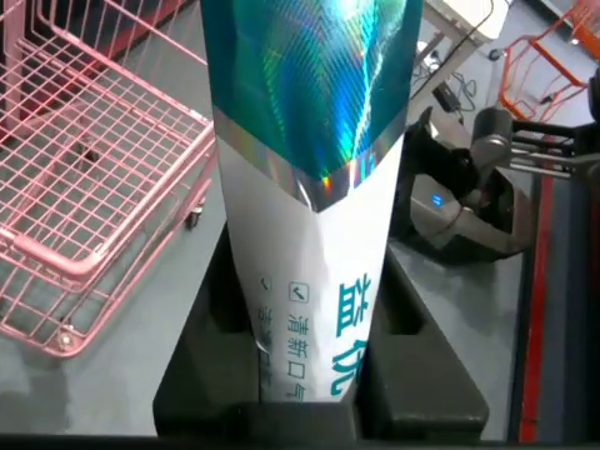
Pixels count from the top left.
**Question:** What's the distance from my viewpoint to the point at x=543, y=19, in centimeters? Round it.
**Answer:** Estimated at 316 cm.

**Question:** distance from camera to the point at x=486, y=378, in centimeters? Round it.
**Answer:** It's 156 cm away.

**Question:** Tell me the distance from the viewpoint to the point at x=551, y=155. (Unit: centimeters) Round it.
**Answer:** Approximately 140 cm.

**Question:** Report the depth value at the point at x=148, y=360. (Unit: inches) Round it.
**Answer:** I'd say 42 in.

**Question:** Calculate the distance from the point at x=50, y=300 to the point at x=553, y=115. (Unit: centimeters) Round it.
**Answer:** About 279 cm apart.

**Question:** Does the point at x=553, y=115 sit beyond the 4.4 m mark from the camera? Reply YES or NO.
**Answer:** NO

